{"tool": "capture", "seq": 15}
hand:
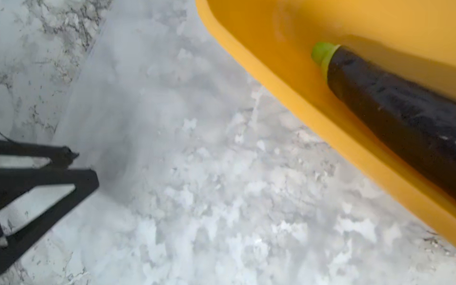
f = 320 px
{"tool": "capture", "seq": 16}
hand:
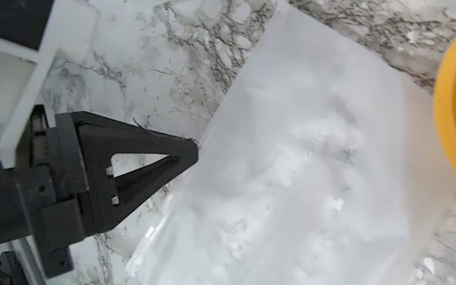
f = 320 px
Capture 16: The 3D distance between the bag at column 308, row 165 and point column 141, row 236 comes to 188mm.
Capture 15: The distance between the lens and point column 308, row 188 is 204mm.
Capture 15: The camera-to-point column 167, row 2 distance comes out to 316mm.
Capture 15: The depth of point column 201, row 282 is 246mm.
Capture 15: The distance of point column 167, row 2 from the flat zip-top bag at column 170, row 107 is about 95mm.
